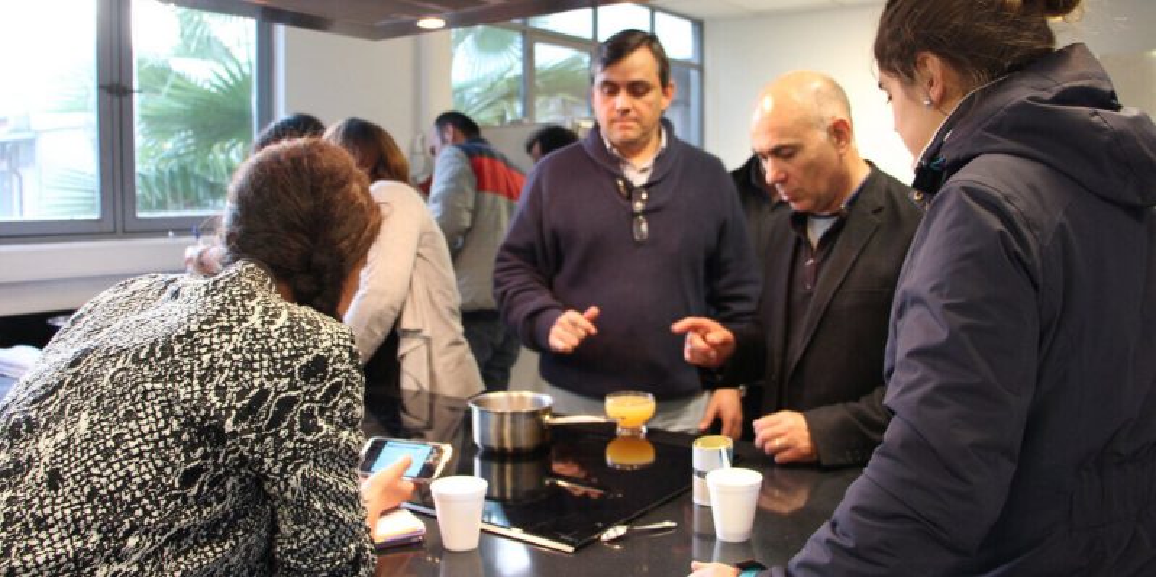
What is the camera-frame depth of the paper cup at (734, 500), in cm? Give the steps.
Edge pixels: (734, 467), (734, 543)
Actual size across the line of sight ≈ 10.4 cm
Size in the image = 543 − 467 = 76 px
Focal length ≈ 960 px
Distance from the camera = focal length × actual size / size in the image = 960 × 10.4 / 76 = 131.4 cm
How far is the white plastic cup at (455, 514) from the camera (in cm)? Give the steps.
Edge pixels: (459, 475), (459, 552)
Actual size across the line of sight ≈ 10.5 cm
Size in the image = 552 − 475 = 77 px
Distance from the camera = focal length × actual size / size in the image = 960 × 10.5 / 77 = 130.9 cm
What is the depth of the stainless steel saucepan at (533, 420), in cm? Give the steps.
Edge pixels: (470, 421), (609, 421)
Actual size across the line of sight ≈ 24.9 cm
Size in the image = 609 − 470 = 139 px
Distance from the camera = focal length × actual size / size in the image = 960 × 24.9 / 139 = 172.0 cm
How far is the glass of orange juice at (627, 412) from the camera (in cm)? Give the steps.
Edge pixels: (603, 409), (656, 409)
Actual size across the line of sight ≈ 10.0 cm
Size in the image = 656 − 603 = 53 px
Distance from the camera = focal length × actual size / size in the image = 960 × 10.0 / 53 = 181.1 cm
